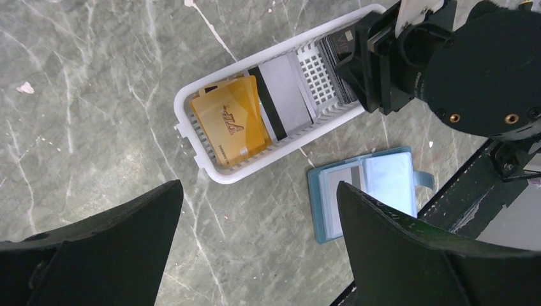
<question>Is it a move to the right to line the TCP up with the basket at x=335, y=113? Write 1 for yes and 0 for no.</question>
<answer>1</answer>
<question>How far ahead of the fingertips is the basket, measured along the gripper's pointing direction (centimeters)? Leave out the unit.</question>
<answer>17.6</answer>
